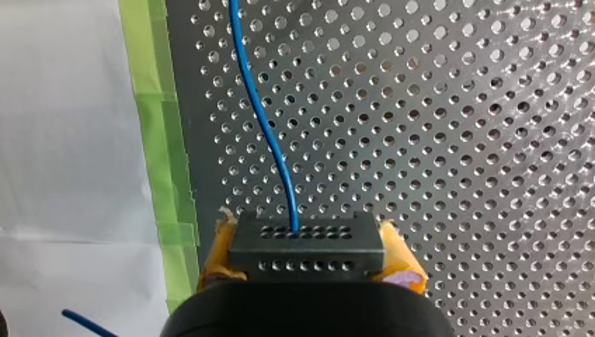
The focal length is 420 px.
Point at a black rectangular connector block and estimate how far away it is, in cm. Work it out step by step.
Pixel: (333, 252)
Opposite edges: (230, 246), (382, 246)
Apparent span = 382 - 230 = 152 px
True span: about 3.9 cm
Depth = focal length * true span / apparent span = 420 * 3.9 / 152 = 10.8 cm
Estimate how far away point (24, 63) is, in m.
0.395
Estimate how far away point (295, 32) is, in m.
0.336
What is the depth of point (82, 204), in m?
0.445
